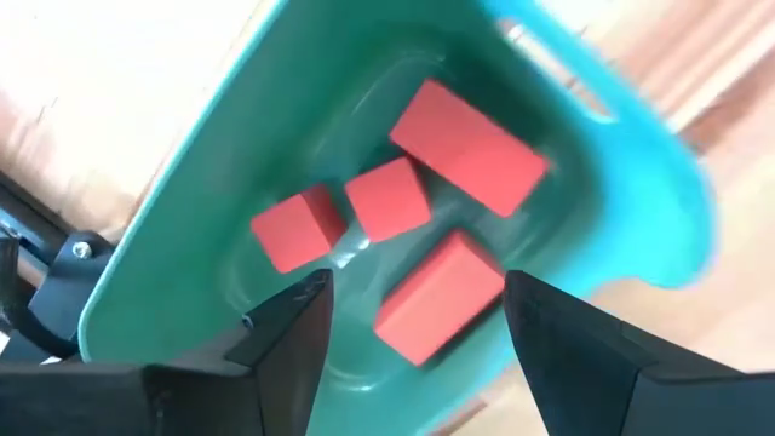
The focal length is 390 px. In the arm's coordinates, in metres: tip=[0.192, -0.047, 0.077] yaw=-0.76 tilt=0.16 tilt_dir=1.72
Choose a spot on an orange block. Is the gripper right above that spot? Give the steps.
Orange block: pixel (453, 285)
Going straight down, the gripper lands at: (434, 214)
Offset right in the image ≈ 0.009 m
Offset up in the image ≈ -0.026 m
Image right, in the arm's axes = (cos(yaw), sin(yaw)) = (cos(-0.76), sin(-0.76)) = (0.725, -0.689)
Image up, in the arm's axes = (-sin(yaw), cos(yaw)) = (0.689, 0.725)
Move = offset right × image right + offset up × image up = 0.009 × (0.725, -0.689) + (-0.026) × (0.689, 0.725) = (-0.011, -0.025) m
New position = tip + move = (0.192, -0.047) + (-0.011, -0.025) = (0.181, -0.072) m
Distance to move = √((-0.011)² + (-0.025)²) = 0.027 m
Lined up (within 0.02 m)? 0.027 ≥ 0.02, so no
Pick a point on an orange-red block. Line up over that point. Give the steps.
Orange-red block: pixel (299, 229)
Going straight down, the gripper lands at: (434, 214)
Offset right in the image ≈ -0.060 m
Offset up in the image ≈ -0.002 m
Image right, in the arm's axes = (cos(yaw), sin(yaw)) = (cos(-0.76), sin(-0.76)) = (0.725, -0.689)
Image up, in the arm's axes = (-sin(yaw), cos(yaw)) = (0.689, 0.725)
Move = offset right × image right + offset up × image up = -0.060 × (0.725, -0.689) + (-0.002) × (0.689, 0.725) = (-0.045, 0.040) m
New position = tip + move = (0.192, -0.047) + (-0.045, 0.040) = (0.147, -0.007) m
Distance to move = √((-0.045)² + 0.040²) = 0.060 m
Already lined up (within 0.02 m)? 0.060 ≥ 0.02, so no
